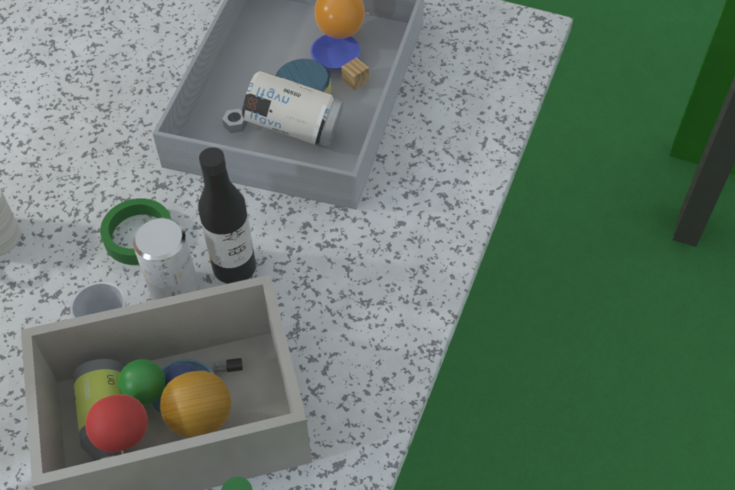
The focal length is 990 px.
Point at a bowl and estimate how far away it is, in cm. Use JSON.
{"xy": [334, 51], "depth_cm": 159.8}
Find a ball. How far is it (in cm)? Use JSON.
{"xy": [142, 381], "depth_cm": 117.1}
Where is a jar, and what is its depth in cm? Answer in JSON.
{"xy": [292, 109], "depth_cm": 142.7}
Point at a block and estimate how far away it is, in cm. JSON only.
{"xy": [355, 73], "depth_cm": 153.2}
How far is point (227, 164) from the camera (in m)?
1.420
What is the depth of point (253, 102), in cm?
142.8
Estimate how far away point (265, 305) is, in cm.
124.5
